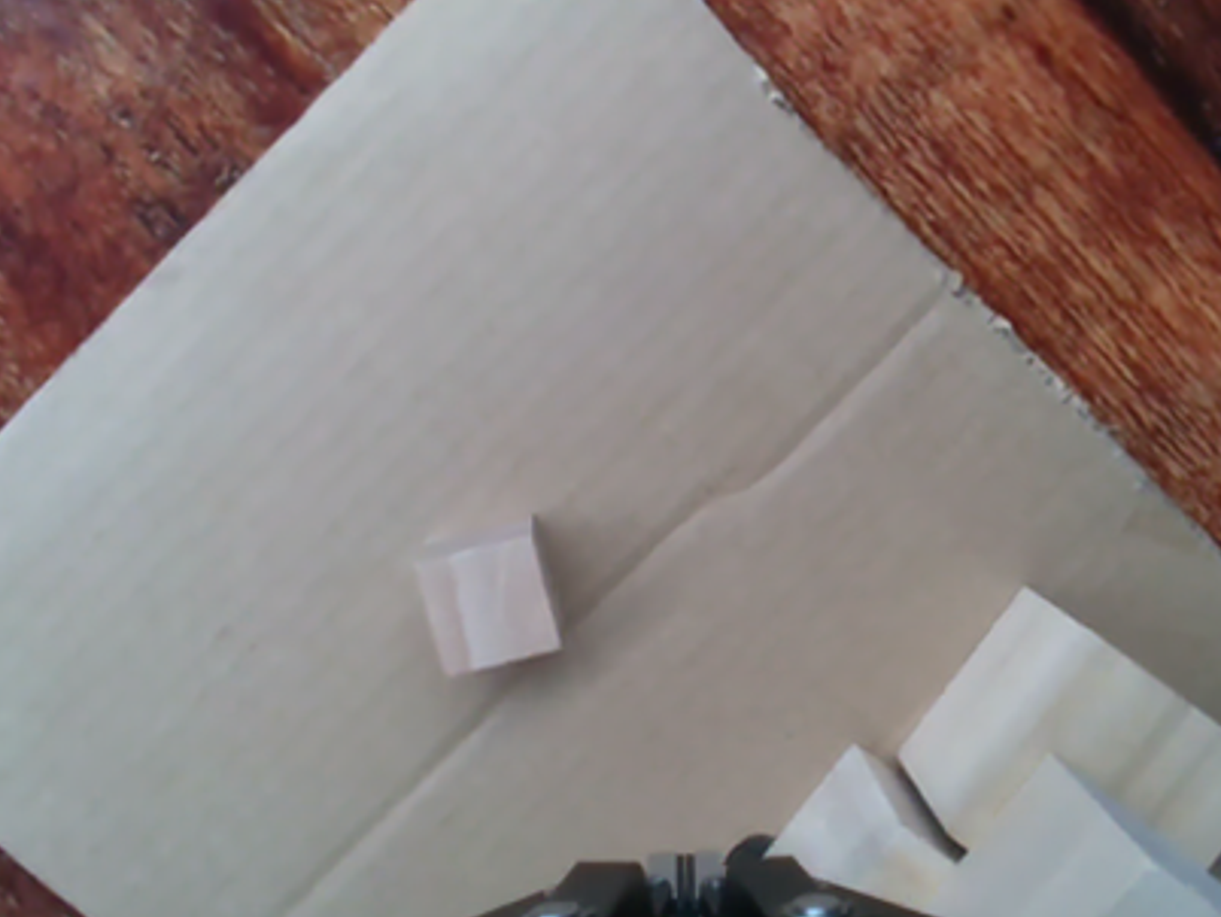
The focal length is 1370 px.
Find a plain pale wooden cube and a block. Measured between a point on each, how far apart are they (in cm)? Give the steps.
Plain pale wooden cube: pixel (481, 575), depth ≈ 33.9 cm
Block: pixel (1049, 696), depth ≈ 33.4 cm
Difference across the image ≈ 14.2 cm
Depth difference = 33.9 - 33.4 = 0.5 cm
Total distance = sqrt(difference across the image^2 + depth difference^2) = sqrt(14.2^2 + 0.5^2) = 14.2 cm
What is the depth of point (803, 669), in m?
0.384
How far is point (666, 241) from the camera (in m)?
0.361
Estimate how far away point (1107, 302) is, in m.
0.382
